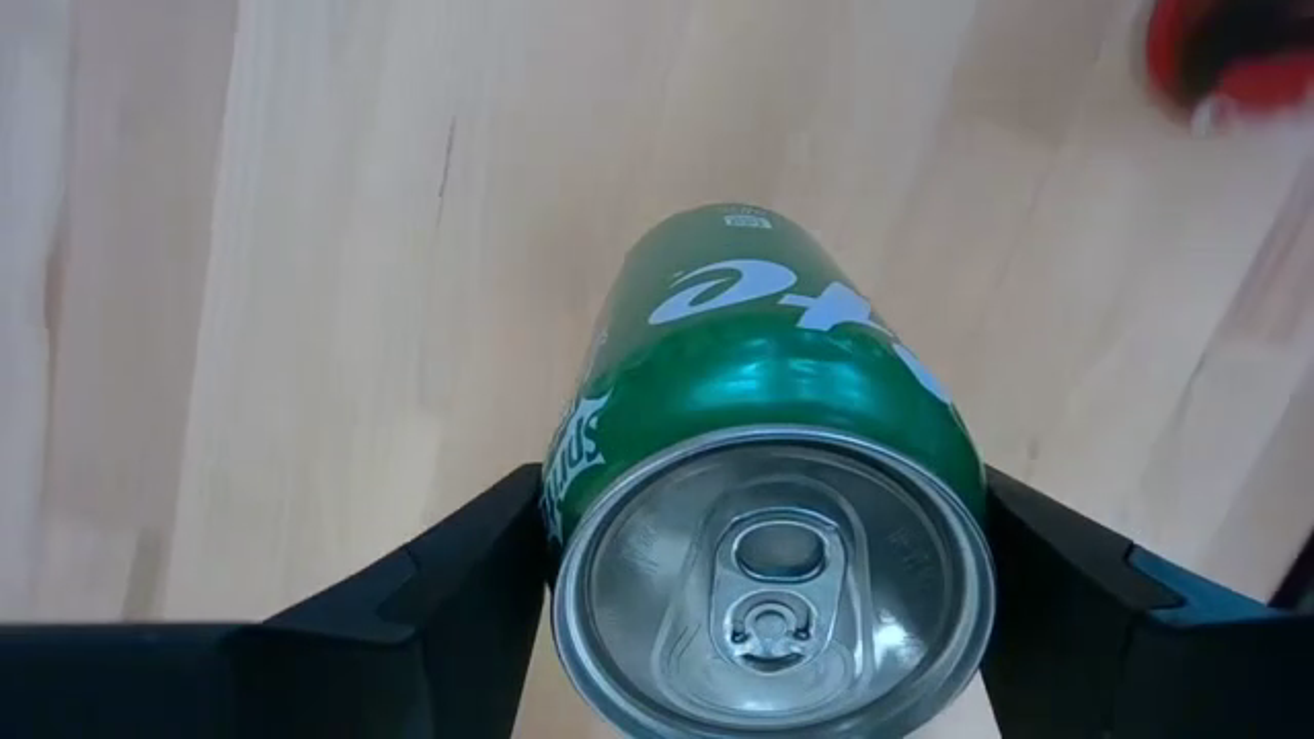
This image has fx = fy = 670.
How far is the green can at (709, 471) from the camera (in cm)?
8.4
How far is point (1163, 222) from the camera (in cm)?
25.4
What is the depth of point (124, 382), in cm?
24.5
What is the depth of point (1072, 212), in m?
0.25
